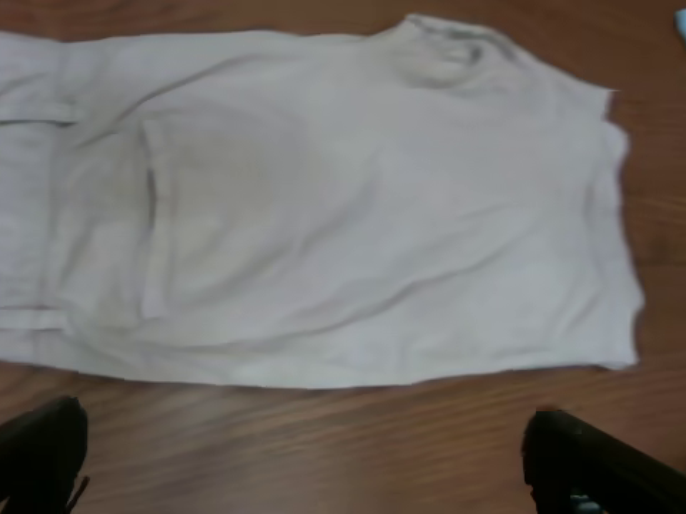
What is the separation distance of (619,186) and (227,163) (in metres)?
0.42

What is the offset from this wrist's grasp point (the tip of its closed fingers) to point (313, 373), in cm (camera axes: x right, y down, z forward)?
(-1.2, 4.4, 21.6)

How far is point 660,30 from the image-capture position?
0.60 m

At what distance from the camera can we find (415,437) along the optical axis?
36.9cm

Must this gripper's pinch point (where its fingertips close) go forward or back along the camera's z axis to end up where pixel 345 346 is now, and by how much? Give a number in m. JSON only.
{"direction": "forward", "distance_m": 0.231}

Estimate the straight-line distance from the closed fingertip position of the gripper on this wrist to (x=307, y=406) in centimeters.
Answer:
25.9

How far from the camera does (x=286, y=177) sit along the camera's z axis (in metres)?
0.35

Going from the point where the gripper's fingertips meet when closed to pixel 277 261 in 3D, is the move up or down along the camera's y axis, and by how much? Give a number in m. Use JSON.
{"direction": "up", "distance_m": 0.031}

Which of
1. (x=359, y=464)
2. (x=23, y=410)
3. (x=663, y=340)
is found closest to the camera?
(x=23, y=410)

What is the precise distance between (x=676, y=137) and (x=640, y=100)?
0.06 metres

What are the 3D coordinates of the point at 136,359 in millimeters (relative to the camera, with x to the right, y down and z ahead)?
(-127, 63, 275)

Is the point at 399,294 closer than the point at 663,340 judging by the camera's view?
Yes

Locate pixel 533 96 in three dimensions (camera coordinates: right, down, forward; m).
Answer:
(0.184, -0.156, 0.462)

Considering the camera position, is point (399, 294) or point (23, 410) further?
point (399, 294)

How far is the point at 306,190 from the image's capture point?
35.2 cm

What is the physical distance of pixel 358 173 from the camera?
37.5 cm

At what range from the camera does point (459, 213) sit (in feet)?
1.35

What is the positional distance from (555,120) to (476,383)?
10.56 inches

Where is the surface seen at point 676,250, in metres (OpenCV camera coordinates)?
(0.362, -0.007, 0.528)

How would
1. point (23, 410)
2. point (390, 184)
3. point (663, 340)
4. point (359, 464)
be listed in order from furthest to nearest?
point (663, 340) > point (390, 184) > point (359, 464) > point (23, 410)

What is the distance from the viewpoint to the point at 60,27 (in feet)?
1.07

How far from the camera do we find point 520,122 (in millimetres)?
457

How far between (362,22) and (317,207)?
201mm

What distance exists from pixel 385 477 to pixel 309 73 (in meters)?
0.32

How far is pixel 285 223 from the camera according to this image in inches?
13.37

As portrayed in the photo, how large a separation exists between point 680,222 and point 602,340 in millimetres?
212
